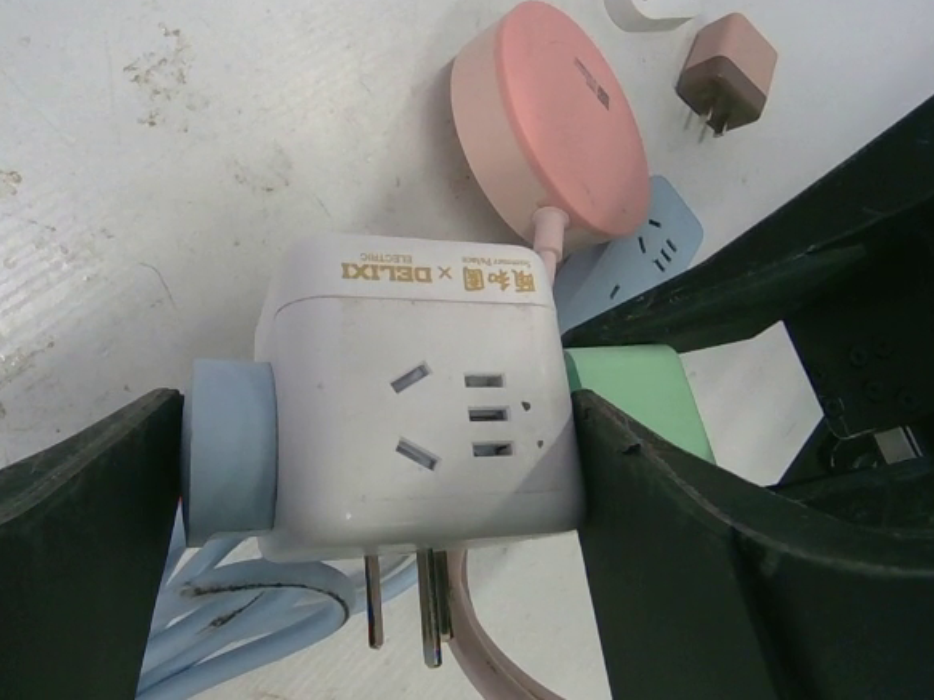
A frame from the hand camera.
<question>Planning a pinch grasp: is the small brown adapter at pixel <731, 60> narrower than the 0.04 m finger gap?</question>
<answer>No.</answer>
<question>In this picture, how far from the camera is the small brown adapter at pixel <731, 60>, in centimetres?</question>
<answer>The small brown adapter at pixel <731, 60> sits about 35 cm away.</answer>
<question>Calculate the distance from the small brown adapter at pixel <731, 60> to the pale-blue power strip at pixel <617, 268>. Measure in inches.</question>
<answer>5 in or so.</answer>
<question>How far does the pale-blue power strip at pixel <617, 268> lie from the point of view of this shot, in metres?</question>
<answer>Its depth is about 0.31 m.</answer>
